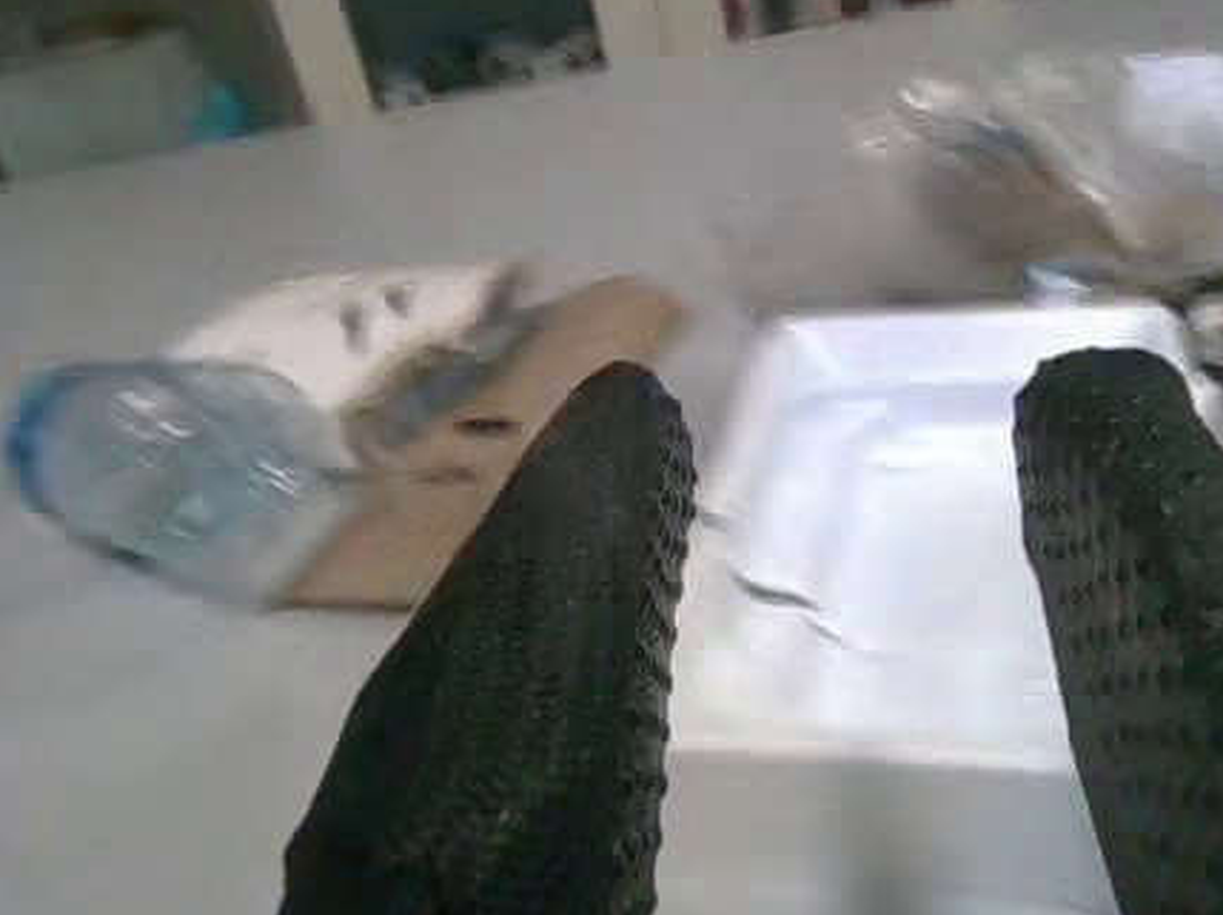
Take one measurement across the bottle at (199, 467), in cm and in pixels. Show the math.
True size ≈ 9.3 cm
Edges: (21, 400), (342, 521)
Size in pixels = √((342 − 21)² + (521 − 400)²) = 343 px
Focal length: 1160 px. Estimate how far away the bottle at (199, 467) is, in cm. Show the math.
Depth = focal length × true size ÷ size in pixels = 1160 × 9.3 ÷ 343 = 31.5 cm
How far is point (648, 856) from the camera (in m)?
0.071
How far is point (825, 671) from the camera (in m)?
0.226
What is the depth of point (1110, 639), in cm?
7.7
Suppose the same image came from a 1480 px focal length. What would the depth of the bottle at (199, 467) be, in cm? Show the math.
Depth = focal length × true size ÷ size in pixels = 1480 × 9.3 ÷ 343 = 40.1 cm
